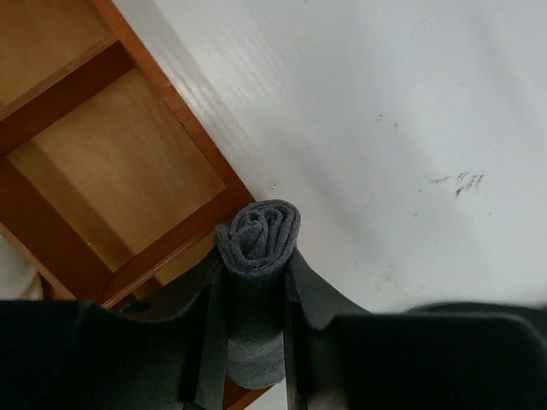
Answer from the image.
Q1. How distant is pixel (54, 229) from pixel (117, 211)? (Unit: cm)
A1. 3.2cm

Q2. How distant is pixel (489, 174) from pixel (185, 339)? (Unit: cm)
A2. 25.6cm

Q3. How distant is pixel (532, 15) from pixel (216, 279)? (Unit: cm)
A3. 27.7cm

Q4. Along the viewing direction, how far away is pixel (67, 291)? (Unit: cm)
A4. 14.4cm

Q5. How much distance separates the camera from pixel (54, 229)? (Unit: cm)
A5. 16.5cm

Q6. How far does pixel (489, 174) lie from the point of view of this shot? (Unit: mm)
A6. 242mm

